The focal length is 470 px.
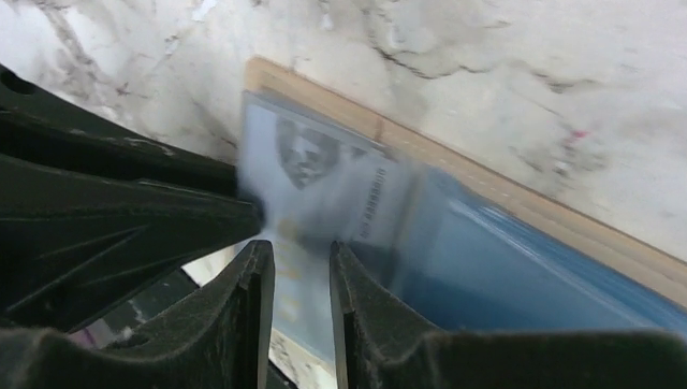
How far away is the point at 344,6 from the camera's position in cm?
12.8

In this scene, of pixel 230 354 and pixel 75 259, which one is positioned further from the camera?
pixel 75 259

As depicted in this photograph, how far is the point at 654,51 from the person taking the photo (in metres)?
0.088

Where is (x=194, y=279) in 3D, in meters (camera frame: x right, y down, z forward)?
(-0.078, 0.045, 0.239)

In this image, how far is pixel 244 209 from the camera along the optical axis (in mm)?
154

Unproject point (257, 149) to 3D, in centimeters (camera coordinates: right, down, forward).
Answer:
(-2.9, -1.5, 15.7)

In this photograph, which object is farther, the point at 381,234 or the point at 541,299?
the point at 381,234

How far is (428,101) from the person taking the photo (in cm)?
12.0

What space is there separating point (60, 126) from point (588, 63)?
0.134 m

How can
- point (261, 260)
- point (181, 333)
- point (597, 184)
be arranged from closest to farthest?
point (181, 333), point (597, 184), point (261, 260)

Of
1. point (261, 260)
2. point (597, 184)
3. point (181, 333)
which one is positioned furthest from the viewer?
point (261, 260)

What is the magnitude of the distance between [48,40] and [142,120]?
0.362 ft

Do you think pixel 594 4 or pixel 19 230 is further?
pixel 19 230

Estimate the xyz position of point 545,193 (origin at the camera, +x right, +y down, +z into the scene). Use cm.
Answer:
(4.6, 0.0, 10.8)

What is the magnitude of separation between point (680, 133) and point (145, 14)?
0.634ft

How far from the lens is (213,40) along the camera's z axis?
0.558 ft

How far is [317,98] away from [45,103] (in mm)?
80

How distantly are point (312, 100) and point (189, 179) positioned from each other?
4.9cm

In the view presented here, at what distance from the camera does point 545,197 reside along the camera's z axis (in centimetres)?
10.9

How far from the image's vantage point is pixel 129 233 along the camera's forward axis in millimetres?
138

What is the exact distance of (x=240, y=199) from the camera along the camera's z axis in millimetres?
168

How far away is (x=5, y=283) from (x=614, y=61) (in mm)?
163

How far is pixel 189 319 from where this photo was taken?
8.2cm
